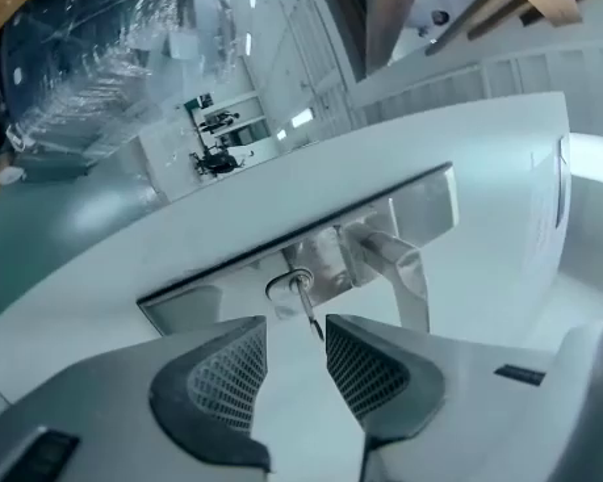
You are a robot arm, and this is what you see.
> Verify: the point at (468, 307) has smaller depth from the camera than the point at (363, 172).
No.
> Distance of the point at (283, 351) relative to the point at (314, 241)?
~5.0 inches.
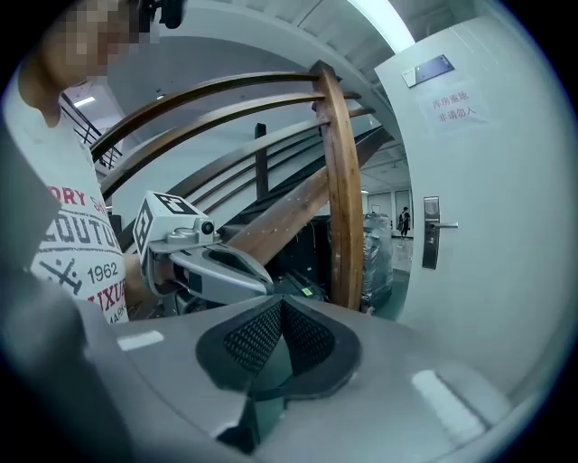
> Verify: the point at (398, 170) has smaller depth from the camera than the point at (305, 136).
No.
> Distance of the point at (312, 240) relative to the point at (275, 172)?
~52.7 inches.
